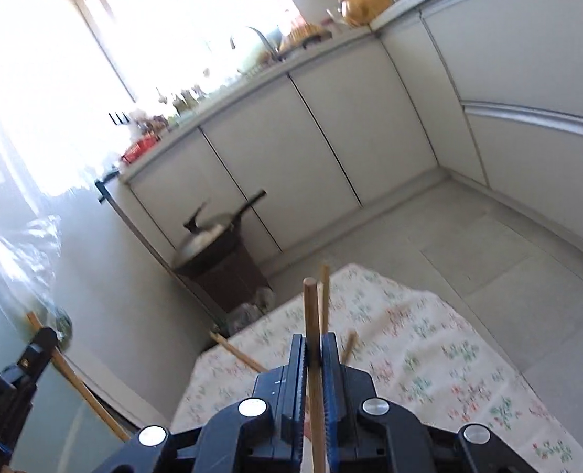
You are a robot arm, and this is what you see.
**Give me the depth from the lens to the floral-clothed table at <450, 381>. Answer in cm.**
About 36 cm

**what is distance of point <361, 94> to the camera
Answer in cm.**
About 120 cm

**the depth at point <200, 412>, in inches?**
About 22 in

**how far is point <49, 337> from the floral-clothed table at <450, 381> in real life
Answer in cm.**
About 45 cm

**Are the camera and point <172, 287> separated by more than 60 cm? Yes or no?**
Yes

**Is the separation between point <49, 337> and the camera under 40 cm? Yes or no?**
Yes

